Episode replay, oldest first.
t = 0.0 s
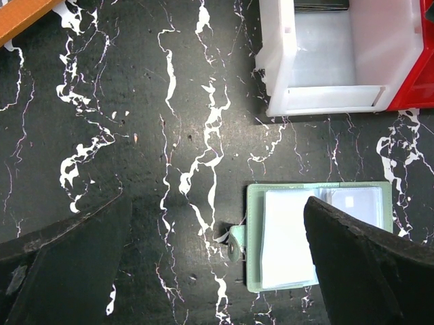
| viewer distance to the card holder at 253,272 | 28.0 centimetres |
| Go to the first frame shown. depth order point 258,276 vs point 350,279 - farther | point 258,276 |
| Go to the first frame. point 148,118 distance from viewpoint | 27.9 centimetres |
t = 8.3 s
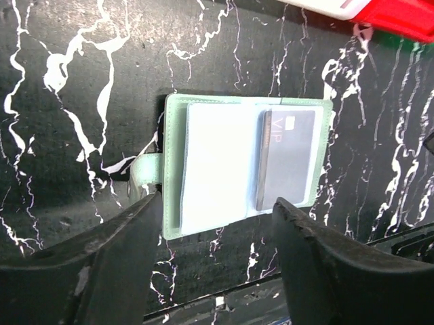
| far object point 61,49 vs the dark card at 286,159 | the dark card at 286,159 |
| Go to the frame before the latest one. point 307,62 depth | 30.2 centimetres |
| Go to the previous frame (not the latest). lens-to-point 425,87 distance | 27.2 centimetres |
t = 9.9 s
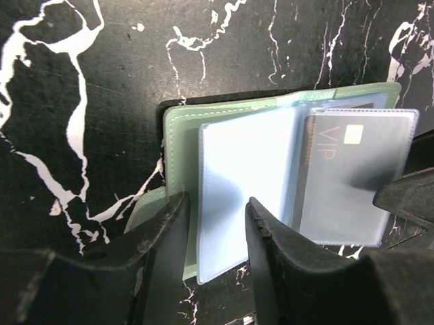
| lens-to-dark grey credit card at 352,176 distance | 17.0 centimetres |
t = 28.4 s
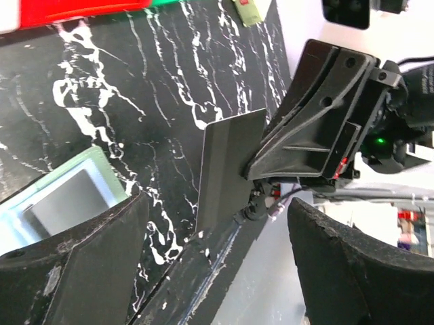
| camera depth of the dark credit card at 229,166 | 19.5 centimetres |
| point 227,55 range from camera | 43.6 centimetres |
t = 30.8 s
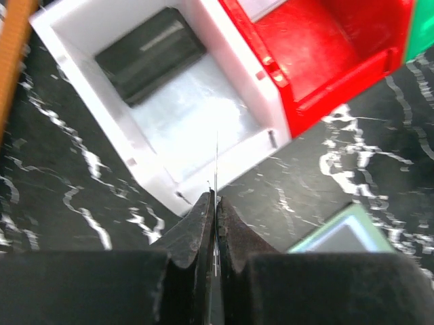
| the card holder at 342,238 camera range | 28.2 centimetres |
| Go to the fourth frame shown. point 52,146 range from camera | 21.8 centimetres |
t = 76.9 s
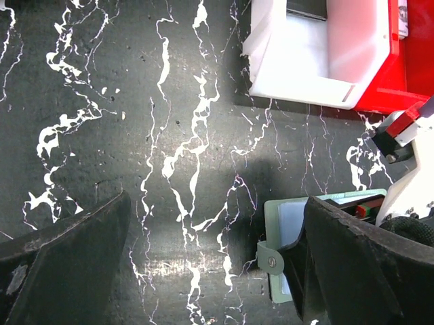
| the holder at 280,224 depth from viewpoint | 30.1 centimetres |
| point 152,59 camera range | 28.7 centimetres |
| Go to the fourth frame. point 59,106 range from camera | 22.2 centimetres |
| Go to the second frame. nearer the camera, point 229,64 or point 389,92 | point 229,64 |
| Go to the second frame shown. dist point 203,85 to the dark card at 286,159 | 9.6 centimetres |
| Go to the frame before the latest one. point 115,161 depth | 28.7 centimetres |
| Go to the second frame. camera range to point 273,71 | 23.2 centimetres |
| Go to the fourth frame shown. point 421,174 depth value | 42.6 centimetres |
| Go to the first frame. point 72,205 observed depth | 26.7 centimetres |
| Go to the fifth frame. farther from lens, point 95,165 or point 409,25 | point 95,165 |
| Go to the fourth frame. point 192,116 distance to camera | 36.1 centimetres |
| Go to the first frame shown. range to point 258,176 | 29.3 centimetres |
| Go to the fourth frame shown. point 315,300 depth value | 10.3 centimetres |
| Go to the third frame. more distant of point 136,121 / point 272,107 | point 272,107 |
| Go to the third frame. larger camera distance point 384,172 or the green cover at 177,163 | point 384,172 |
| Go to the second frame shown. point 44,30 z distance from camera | 15.3 centimetres |
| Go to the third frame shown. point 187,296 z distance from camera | 18.9 centimetres |
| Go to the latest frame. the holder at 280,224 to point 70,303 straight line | 23.8 centimetres |
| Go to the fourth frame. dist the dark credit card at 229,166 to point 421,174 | 37.4 centimetres |
